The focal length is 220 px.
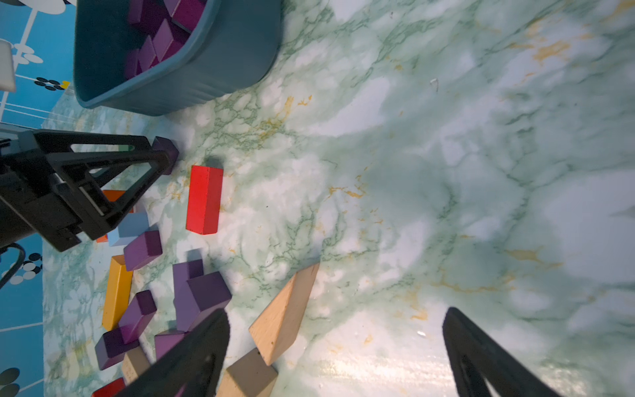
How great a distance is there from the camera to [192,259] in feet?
0.77

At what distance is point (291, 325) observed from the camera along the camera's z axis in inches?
6.16

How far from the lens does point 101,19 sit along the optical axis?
251 millimetres

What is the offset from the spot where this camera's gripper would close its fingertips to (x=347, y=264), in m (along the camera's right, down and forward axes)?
(0.012, -0.005, 0.059)

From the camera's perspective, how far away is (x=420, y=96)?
0.452 feet

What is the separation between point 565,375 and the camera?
4.09 inches

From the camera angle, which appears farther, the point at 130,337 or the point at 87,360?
the point at 87,360

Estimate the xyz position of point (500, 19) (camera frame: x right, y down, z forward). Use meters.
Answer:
(0.093, -0.090, 0.121)

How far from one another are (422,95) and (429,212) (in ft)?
0.22

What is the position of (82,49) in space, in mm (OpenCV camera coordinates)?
(-267, -145, 239)

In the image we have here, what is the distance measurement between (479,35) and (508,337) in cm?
15.3

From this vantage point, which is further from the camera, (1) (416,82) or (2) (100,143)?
(2) (100,143)

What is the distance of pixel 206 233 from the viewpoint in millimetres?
208

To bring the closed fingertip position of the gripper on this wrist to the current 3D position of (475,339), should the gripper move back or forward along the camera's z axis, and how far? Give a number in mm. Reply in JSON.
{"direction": "back", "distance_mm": 22}

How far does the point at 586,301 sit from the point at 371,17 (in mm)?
192

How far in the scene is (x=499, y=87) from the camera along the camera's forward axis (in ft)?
0.39

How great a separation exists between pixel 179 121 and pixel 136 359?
10.55 inches

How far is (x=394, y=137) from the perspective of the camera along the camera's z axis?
0.14m

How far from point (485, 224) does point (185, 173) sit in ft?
0.91

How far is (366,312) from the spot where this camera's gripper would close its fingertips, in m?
0.06

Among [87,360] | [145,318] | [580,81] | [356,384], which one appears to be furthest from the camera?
[87,360]

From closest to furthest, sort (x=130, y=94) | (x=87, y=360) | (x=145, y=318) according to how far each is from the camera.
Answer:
(x=130, y=94) → (x=145, y=318) → (x=87, y=360)

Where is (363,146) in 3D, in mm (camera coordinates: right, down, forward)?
(23, -31, 153)

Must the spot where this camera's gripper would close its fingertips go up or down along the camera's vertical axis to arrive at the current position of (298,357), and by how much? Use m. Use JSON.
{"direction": "down", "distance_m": 0.065}

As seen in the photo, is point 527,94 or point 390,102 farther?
point 390,102

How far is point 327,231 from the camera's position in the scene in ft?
0.53

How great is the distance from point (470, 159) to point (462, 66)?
2.02 inches
